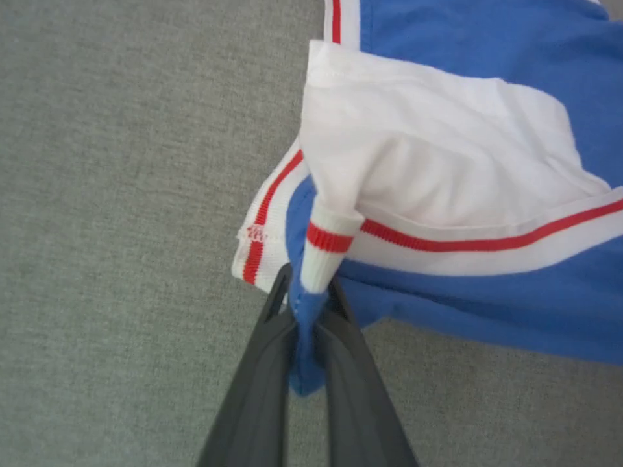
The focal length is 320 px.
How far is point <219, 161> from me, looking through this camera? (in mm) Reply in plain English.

Relative to the camera, point <219, 161> sits at a depth of 139mm.

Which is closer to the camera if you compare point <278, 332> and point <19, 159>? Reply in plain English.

Looking at point <278, 332> and point <19, 159>, what sits nearer the lens is point <278, 332>.

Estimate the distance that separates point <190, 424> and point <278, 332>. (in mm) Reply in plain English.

The 3D distance between point <190, 424> and point <278, 332> comes to 89mm.

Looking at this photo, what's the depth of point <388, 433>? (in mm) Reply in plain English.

Point <388, 433> lies at roughly 54mm from the camera.

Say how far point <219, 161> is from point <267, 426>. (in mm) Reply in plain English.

Taking depth into account, point <219, 161> and point <267, 426> are 110mm apart.

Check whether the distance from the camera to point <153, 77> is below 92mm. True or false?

false

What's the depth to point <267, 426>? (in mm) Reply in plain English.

In this image, the depth of point <267, 426> is roughly 56mm.

